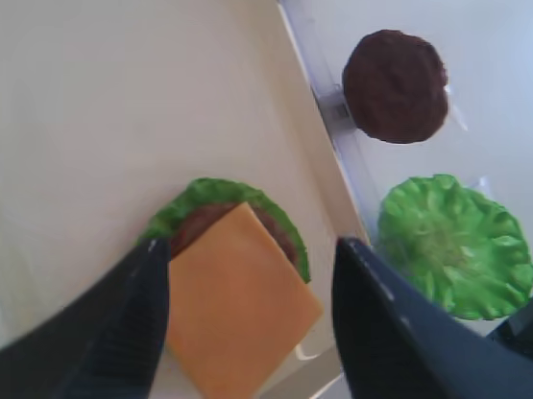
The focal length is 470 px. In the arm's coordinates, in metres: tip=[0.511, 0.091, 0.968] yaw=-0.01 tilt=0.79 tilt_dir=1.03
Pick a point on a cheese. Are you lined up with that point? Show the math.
Cheese: pixel (244, 308)
Spot straight below the gripper: (103, 274)
Offset right in the image ≈ 0.068 m
Offset up in the image ≈ -0.019 m
Image right, in the arm's axes = (cos(yaw), sin(yaw)) = (cos(-0.01), sin(-0.01)) = (1.000, -0.010)
Image up, in the arm's axes = (-sin(yaw), cos(yaw)) = (0.010, 1.000)
Move = offset right × image right + offset up × image up = 0.068 × (1.000, -0.010) + (-0.019) × (0.010, 1.000) = (0.068, -0.020) m
New position = tip + move = (0.511, 0.091) + (0.068, -0.020) = (0.579, 0.071) m
Distance to move = √(0.068² + (-0.020)²) = 0.071 m
Lined up (within 0.02 m)? 0.071 ≥ 0.02, so no
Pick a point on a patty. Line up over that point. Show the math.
Patty: pixel (205, 216)
Spot straight below the gripper: (103, 274)
Offset right in the image ≈ 0.047 m
Offset up in the image ≈ 0.031 m
Image right, in the arm's axes = (cos(yaw), sin(yaw)) = (cos(-0.01), sin(-0.01)) = (1.000, -0.010)
Image up, in the arm's axes = (-sin(yaw), cos(yaw)) = (0.010, 1.000)
Move = offset right × image right + offset up × image up = 0.047 × (1.000, -0.010) + 0.031 × (0.010, 1.000) = (0.047, 0.031) m
New position = tip + move = (0.511, 0.091) + (0.047, 0.031) = (0.558, 0.122) m
Distance to move = √(0.047² + 0.031²) = 0.056 m
Lined up before the move (within 0.02 m)? 0.056 ≥ 0.02, so no
